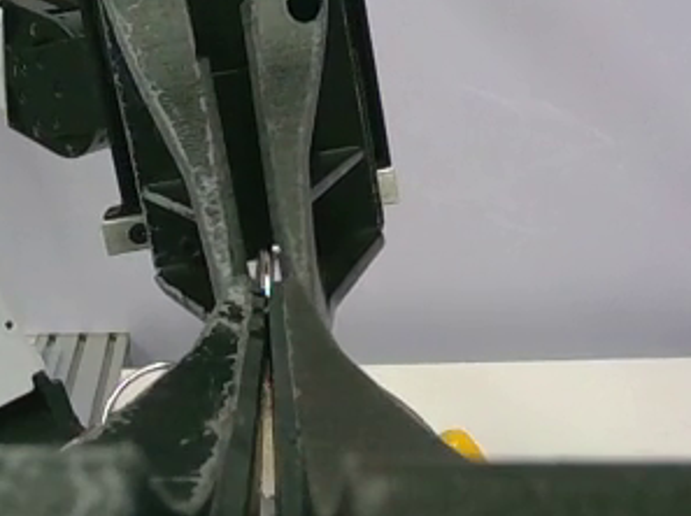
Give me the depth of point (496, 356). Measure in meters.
0.952 meters
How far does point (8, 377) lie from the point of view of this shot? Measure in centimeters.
53.4 centimeters
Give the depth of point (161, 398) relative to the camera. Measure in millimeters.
93 millimeters
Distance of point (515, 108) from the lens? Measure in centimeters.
83.2 centimeters
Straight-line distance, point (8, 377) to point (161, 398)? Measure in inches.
18.9 inches
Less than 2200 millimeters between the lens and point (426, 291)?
Yes
